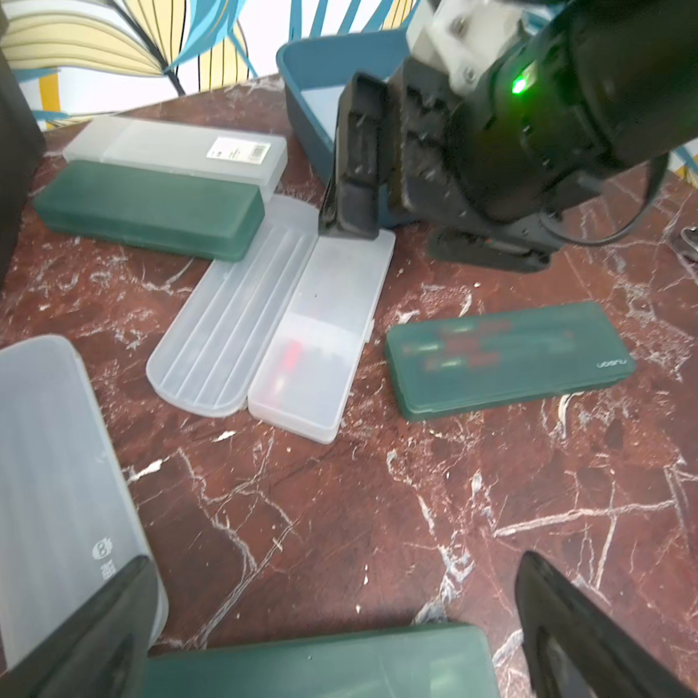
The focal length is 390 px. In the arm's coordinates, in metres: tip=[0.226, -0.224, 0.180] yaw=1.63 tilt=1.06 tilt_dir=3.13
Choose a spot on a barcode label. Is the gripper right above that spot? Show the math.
Barcode label: pixel (228, 149)
Where the gripper would land: (300, 601)
Gap right in the picture ≈ -0.090 m
Gap up in the picture ≈ 0.354 m
Picture right, in the arm's axes = (cos(yaw), sin(yaw)) = (cos(1.63), sin(1.63)) = (-0.059, 0.998)
Picture up, in the arm's axes = (-sin(yaw), cos(yaw)) = (-0.998, -0.059)
Move = gap right × picture right + gap up × picture up = -0.090 × (-0.059, 0.998) + 0.354 × (-0.998, -0.059) = (-0.348, -0.111) m
Goal = tip + move = (0.226, -0.224) + (-0.348, -0.111) = (-0.122, -0.335) m
Distance to move = √((-0.348)² + (-0.111)²) = 0.365 m
Lined up (within 0.02 m)? 0.365 ≥ 0.02, so no
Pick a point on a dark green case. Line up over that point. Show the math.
Dark green case: pixel (182, 214)
Where the gripper would land: (300, 601)
Gap right in the picture ≈ -0.117 m
Gap up in the picture ≈ 0.264 m
Picture right, in the arm's axes = (cos(yaw), sin(yaw)) = (cos(1.63), sin(1.63)) = (-0.059, 0.998)
Picture up, in the arm's axes = (-sin(yaw), cos(yaw)) = (-0.998, -0.059)
Move = gap right × picture right + gap up × picture up = -0.117 × (-0.059, 0.998) + 0.264 × (-0.998, -0.059) = (-0.257, -0.132) m
Goal = tip + move = (0.226, -0.224) + (-0.257, -0.132) = (-0.031, -0.356) m
Distance to move = √((-0.257)² + (-0.132)²) = 0.289 m
Lined up already (within 0.02 m)? 0.289 ≥ 0.02, so no
